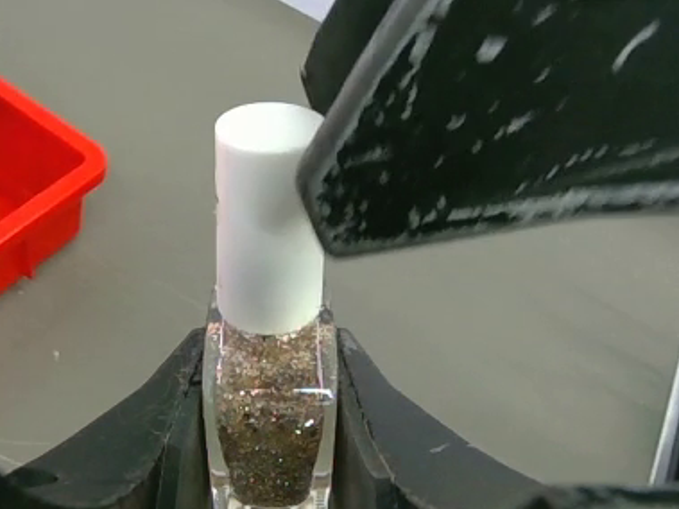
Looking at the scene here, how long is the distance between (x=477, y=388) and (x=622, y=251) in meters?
0.23

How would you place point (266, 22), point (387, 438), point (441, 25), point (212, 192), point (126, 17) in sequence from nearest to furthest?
1. point (441, 25)
2. point (387, 438)
3. point (212, 192)
4. point (126, 17)
5. point (266, 22)

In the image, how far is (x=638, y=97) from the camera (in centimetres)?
6.5

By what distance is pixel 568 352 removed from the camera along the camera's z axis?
557 mm

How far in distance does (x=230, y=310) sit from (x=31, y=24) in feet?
2.10

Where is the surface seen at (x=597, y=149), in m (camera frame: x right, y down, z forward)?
(0.024, -0.010, 0.068)

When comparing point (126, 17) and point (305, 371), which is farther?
point (126, 17)

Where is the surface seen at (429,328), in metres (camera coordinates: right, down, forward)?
(0.066, 0.056, 0.534)

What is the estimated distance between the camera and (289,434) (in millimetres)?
103

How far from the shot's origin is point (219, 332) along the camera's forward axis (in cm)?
10.4

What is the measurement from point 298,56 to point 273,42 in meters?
0.03

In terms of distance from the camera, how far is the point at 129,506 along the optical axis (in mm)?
60

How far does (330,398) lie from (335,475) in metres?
0.01

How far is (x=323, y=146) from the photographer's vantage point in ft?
0.24

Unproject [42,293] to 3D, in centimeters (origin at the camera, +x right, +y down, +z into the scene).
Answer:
(-20.3, 2.6, 46.1)

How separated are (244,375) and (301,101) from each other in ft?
1.92

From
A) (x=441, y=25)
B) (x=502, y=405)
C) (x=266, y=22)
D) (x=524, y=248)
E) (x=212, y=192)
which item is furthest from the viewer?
(x=266, y=22)

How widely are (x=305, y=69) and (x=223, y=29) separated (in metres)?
0.65

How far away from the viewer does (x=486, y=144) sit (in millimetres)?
69

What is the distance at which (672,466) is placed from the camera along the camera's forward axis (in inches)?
20.02

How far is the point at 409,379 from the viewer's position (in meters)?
0.50

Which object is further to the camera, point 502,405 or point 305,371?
point 502,405

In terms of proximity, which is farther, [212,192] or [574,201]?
[212,192]
